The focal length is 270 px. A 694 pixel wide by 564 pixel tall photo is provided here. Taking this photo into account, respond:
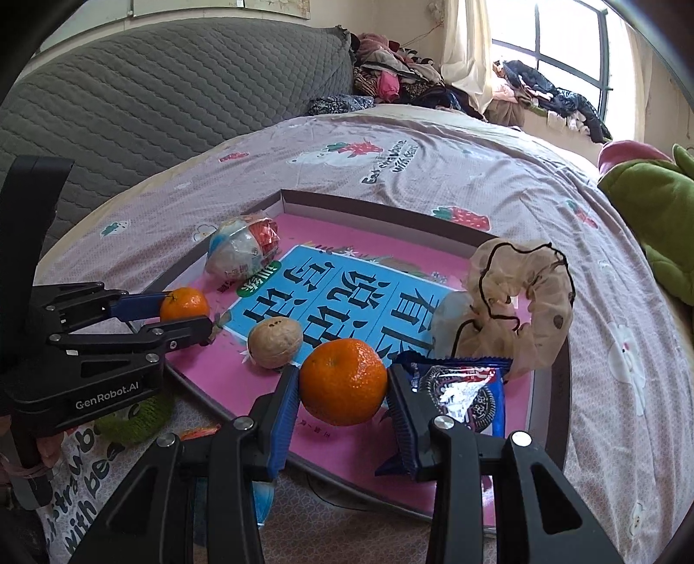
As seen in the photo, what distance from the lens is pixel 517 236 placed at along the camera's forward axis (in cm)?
26.3

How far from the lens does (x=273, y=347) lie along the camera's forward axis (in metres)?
0.143

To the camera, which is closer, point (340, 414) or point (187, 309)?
point (340, 414)

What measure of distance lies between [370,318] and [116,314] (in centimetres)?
18.3

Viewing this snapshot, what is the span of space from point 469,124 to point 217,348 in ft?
4.127

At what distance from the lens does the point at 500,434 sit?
9.7 centimetres

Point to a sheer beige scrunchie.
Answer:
(519, 312)

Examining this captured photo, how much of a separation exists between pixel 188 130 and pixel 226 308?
2.531ft

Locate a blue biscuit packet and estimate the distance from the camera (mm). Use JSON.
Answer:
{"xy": [469, 389], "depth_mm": 114}

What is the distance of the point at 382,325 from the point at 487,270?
0.080 m

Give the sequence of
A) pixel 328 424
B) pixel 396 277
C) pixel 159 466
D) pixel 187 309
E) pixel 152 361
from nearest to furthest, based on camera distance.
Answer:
1. pixel 159 466
2. pixel 152 361
3. pixel 328 424
4. pixel 187 309
5. pixel 396 277

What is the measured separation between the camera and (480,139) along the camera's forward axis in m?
0.545

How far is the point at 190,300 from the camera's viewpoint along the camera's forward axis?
0.522ft

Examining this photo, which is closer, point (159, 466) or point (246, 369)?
point (159, 466)

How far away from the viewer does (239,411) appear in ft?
0.462

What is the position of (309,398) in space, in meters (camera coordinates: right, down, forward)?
(-0.015, 0.039, 0.104)

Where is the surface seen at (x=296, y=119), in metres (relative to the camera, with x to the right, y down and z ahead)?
(-0.170, -0.653, 0.770)

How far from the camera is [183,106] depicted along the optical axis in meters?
0.534

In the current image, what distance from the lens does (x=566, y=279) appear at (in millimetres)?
128
